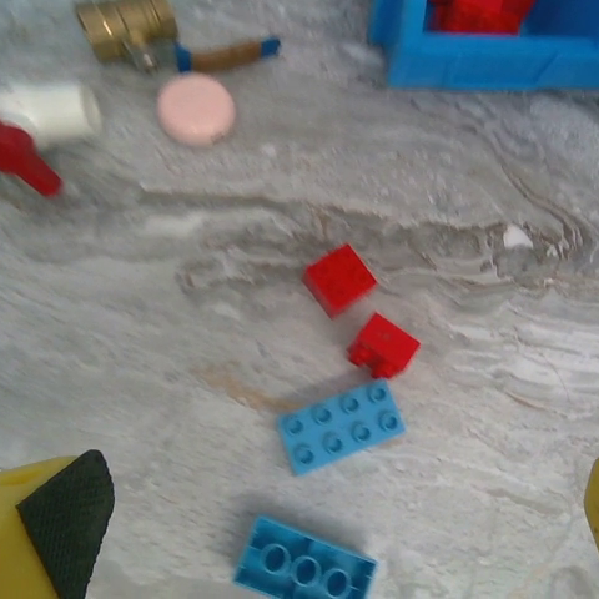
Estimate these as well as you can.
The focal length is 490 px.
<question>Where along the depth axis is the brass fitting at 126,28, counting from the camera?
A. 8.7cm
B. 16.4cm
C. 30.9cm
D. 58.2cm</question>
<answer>C. 30.9cm</answer>
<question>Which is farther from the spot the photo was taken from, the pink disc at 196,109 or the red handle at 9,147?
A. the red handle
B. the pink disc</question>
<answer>B. the pink disc</answer>
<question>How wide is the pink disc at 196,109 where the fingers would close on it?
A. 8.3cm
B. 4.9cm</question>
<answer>B. 4.9cm</answer>
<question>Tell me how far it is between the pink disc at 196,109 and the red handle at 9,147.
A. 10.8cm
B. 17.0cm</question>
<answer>A. 10.8cm</answer>
